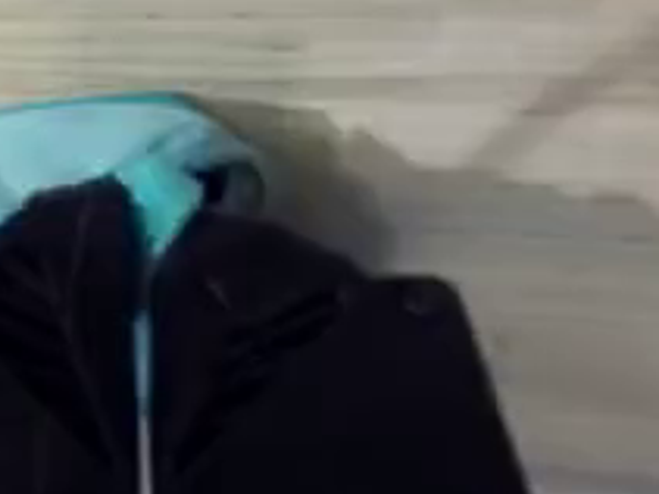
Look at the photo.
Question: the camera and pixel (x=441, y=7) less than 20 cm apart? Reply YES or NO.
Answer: NO

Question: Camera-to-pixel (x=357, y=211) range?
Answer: 29 cm

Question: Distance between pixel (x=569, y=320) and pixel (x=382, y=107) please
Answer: 7 cm

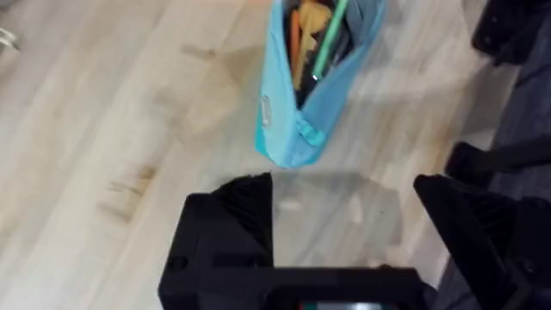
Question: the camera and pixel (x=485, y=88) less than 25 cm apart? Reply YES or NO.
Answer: NO

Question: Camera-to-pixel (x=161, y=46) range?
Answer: 40 cm

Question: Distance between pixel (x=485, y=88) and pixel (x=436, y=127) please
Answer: 8 cm

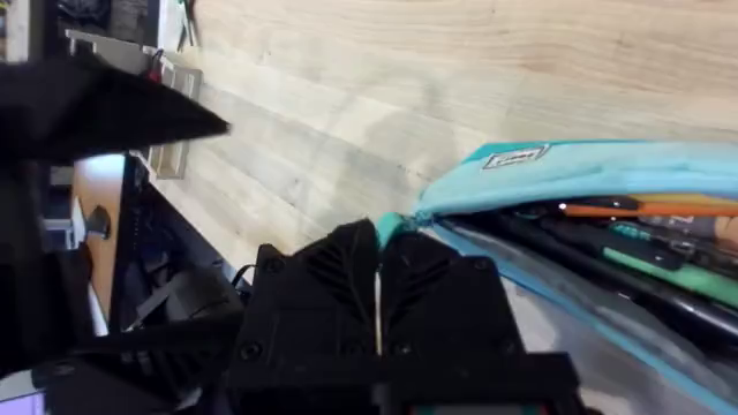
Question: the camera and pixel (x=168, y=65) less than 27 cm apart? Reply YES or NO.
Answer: NO

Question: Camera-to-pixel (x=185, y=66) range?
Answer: 64 cm

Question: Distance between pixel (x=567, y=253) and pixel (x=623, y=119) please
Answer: 9 cm

